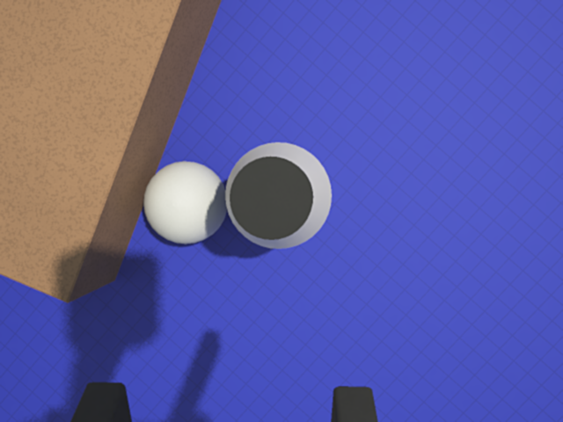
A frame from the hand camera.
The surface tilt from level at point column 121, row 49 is 0 degrees.
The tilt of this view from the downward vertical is 5 degrees.
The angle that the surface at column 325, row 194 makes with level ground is 66 degrees.
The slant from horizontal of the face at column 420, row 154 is 0 degrees.
